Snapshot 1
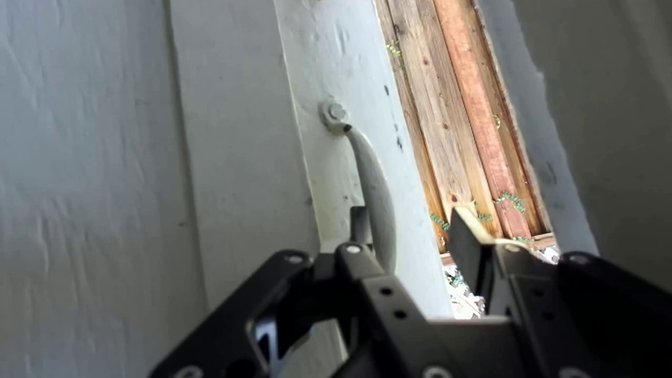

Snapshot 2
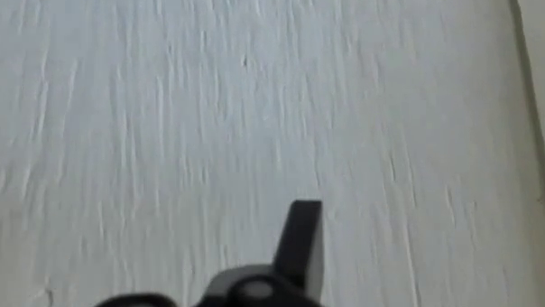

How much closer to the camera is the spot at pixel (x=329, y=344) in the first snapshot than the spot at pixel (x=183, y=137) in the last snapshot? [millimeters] 159
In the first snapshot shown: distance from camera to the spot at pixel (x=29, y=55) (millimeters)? 145
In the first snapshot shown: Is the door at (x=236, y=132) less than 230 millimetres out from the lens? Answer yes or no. Yes
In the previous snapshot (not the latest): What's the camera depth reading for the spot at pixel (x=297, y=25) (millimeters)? 197
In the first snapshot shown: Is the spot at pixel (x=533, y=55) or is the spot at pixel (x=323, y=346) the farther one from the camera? spot at pixel (x=323, y=346)
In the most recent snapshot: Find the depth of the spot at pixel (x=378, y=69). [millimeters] 329
